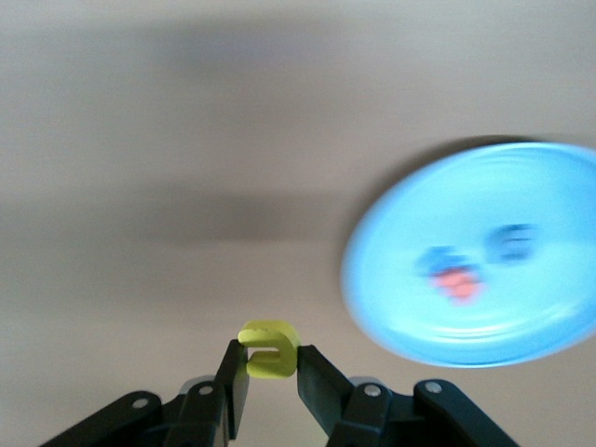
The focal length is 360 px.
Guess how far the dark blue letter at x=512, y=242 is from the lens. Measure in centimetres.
26 centimeters
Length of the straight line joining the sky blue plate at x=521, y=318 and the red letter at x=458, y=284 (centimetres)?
7 centimeters
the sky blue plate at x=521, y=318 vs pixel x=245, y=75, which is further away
the sky blue plate at x=521, y=318
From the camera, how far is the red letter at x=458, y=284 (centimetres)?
27 centimeters
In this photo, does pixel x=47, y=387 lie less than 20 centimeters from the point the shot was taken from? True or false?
false
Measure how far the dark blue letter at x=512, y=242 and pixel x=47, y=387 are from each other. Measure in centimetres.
51 centimeters
